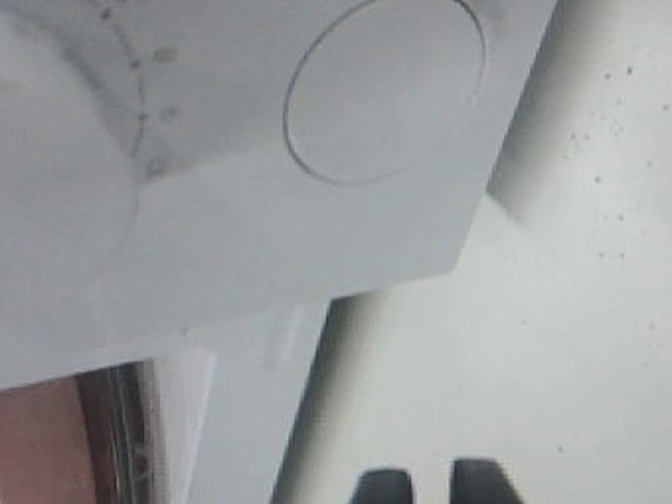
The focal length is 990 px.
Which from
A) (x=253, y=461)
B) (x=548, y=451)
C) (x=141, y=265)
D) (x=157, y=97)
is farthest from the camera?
(x=253, y=461)

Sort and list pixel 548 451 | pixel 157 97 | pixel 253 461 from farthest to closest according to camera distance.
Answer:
pixel 253 461
pixel 548 451
pixel 157 97

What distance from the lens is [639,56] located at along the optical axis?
165 millimetres

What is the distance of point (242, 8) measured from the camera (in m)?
0.132

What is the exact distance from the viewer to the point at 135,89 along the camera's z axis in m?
0.133

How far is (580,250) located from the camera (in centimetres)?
18.0

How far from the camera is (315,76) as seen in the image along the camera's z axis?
0.144m

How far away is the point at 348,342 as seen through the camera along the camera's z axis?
25.3 cm

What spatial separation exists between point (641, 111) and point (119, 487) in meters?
0.198

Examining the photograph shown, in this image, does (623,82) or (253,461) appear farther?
(253,461)

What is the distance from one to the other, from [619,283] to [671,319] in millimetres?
13

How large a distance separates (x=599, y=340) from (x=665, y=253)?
22 mm

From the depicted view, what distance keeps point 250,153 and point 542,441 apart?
0.284ft

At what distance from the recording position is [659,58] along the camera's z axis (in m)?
0.161

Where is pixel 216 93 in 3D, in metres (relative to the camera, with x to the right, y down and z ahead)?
(-0.016, -0.022, 0.139)

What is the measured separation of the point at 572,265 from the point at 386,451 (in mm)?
83

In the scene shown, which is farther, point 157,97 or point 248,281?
point 248,281

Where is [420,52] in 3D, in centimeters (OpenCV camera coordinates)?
(1.3, -3.0, 15.0)

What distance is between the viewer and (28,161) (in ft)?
0.374

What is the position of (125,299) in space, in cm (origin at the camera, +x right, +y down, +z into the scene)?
(-3.3, 0.8, 16.0)

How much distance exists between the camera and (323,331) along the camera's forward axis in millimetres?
263

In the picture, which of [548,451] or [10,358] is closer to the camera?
[10,358]

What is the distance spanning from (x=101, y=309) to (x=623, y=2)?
0.329 feet
